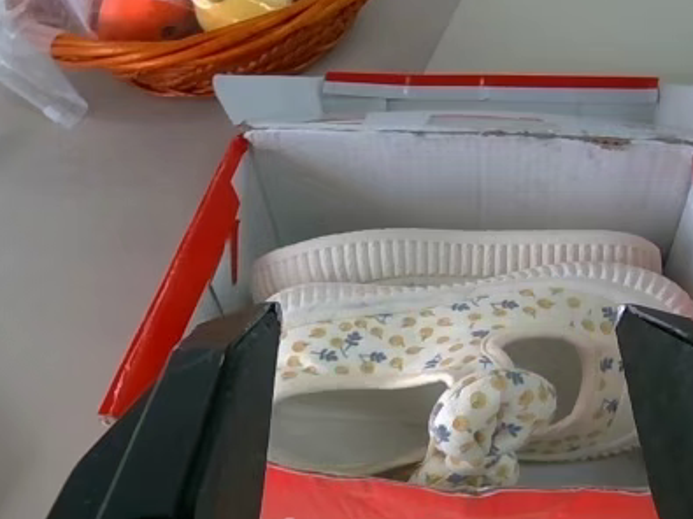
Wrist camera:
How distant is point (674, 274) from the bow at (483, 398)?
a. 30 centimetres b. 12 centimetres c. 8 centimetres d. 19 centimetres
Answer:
b.
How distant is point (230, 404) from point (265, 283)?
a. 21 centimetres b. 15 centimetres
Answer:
a.
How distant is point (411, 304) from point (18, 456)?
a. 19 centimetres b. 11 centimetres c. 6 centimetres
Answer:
a.
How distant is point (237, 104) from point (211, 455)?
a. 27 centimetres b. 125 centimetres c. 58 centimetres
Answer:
a.
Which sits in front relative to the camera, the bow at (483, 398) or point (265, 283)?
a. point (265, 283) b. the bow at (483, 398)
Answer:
b.
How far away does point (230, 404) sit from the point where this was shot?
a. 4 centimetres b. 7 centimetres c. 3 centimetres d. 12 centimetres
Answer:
b.
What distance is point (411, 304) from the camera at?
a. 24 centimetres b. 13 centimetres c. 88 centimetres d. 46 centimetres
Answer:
a.
